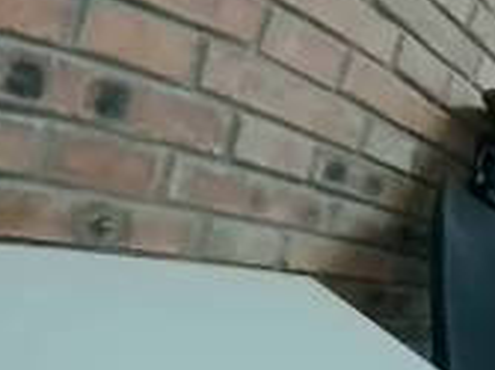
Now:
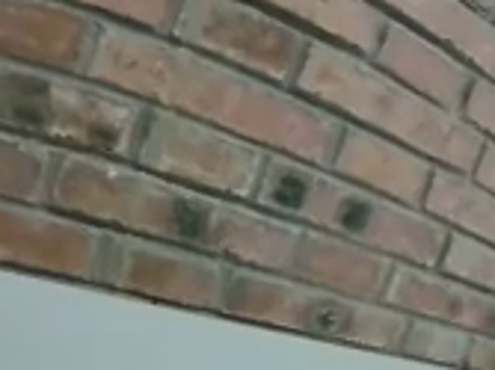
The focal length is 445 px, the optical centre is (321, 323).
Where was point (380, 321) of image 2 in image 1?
[168, 222]
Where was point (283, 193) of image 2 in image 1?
[17, 82]
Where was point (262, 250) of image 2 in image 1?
[3, 152]
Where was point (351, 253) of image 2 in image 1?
[115, 145]
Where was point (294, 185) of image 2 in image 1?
[30, 70]
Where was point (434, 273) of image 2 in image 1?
[225, 163]
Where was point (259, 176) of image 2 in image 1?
out of view
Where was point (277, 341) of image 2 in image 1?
[36, 256]
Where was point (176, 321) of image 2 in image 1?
out of view
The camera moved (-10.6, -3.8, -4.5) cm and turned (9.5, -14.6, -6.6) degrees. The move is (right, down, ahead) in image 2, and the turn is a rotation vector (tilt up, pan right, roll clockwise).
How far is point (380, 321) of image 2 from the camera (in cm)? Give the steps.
Same point in image 1: (168, 222)
Lens distortion: too large to triangulate
Depth by eye ≈ 54.5 cm
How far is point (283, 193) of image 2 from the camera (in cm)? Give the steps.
Same point in image 1: (17, 82)
Lens distortion: too large to triangulate
Depth by eye ≈ 43.6 cm
